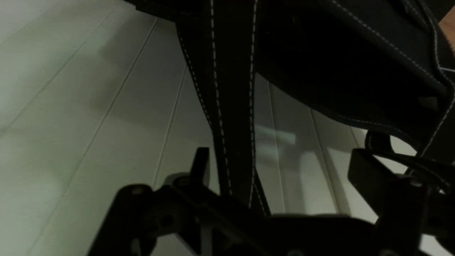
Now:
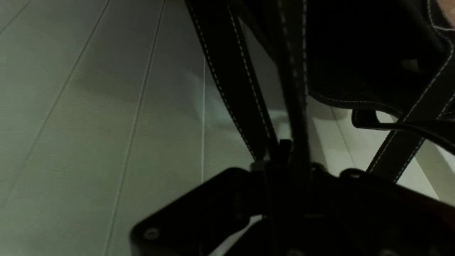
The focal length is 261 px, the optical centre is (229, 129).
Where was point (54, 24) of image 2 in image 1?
[93, 71]
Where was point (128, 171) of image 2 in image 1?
hidden
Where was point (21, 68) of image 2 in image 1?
[61, 112]
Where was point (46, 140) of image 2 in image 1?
[77, 180]
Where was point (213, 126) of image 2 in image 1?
hidden
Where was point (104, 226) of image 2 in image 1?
out of view
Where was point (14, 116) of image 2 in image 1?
[51, 157]
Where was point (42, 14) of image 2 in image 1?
[83, 62]
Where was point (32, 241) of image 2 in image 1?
out of view
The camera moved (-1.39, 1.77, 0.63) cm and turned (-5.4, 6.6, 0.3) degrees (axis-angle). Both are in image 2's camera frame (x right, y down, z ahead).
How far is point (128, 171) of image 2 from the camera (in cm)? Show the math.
In image 1: hidden, so can't triangulate
Depth by eye ≈ 26.3 cm
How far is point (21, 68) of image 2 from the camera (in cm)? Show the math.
In image 1: (61, 112)
Lens distortion: small
With the camera's turn undone = (61, 112) rotated by (5.4, -6.6, -0.3) degrees = (12, 85)
Disparity in y = 85 - 68 = 17 px
Pixels from centre = 85 - 129 = -44 px
Depth = (focal length * move down - pixels from centre * move ahead) / disparity = (261 * 1.77 - (-44) * 0.63) / 17 = (461.97 - (-27.72)) / 17 = 489.69 / 17 = 28.8 cm
